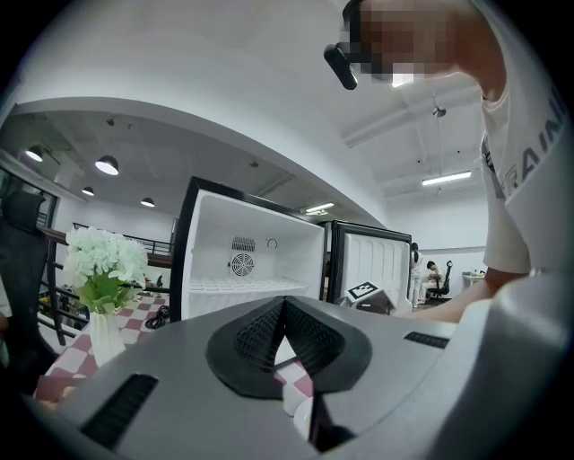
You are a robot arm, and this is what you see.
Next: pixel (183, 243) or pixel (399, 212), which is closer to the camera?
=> pixel (183, 243)
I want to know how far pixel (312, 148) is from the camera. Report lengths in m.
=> 1.73 m
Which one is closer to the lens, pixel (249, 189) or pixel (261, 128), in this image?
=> pixel (261, 128)
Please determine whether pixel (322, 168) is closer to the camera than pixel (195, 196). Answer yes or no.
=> no
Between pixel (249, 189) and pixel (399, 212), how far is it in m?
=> 4.63 m
